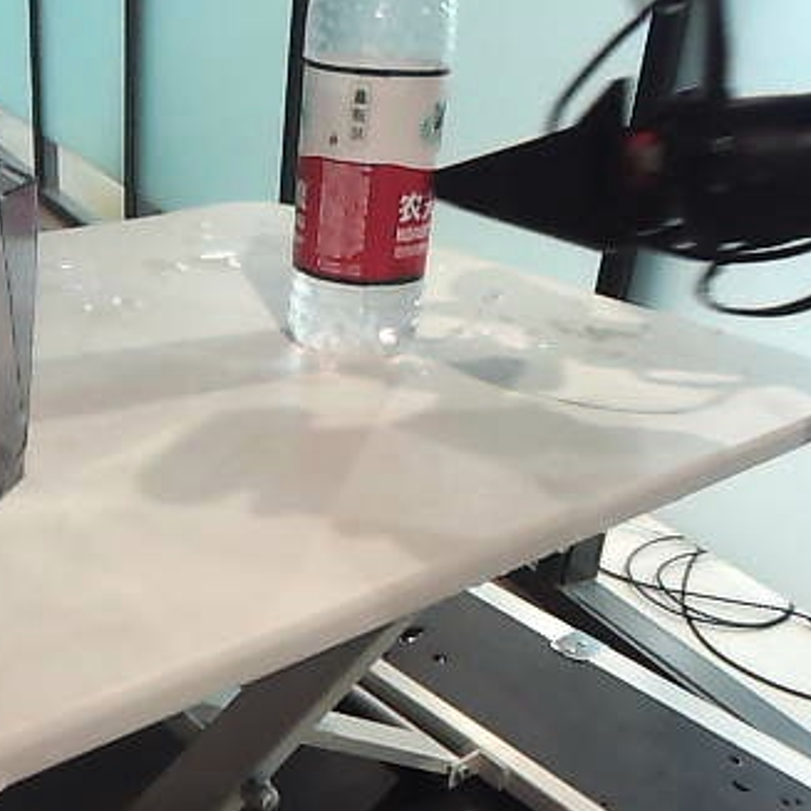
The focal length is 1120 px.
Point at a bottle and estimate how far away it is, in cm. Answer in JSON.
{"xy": [380, 11], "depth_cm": 47.6}
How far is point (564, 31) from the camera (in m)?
1.612
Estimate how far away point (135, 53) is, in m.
3.008
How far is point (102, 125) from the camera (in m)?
3.311
